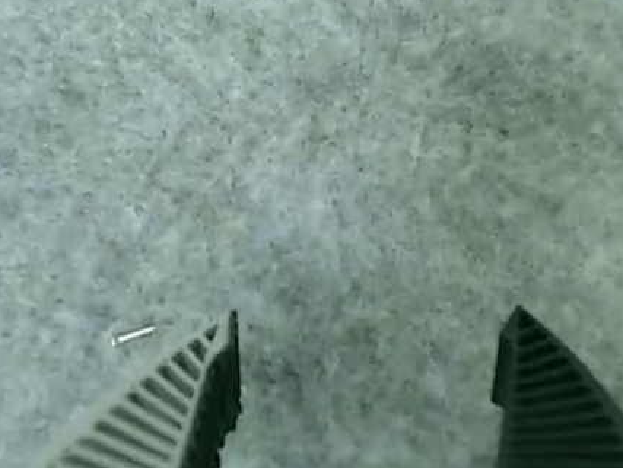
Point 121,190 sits 4.9 inches from the camera.
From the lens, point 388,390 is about 5.3 inches away.
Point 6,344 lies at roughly 4.8 inches from the camera.
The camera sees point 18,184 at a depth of 4.8 inches.
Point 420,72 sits 5.3 inches from the camera.
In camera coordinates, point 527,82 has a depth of 5.5 inches.
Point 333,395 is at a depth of 5.2 inches.
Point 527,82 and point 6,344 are 4.5 inches apart.
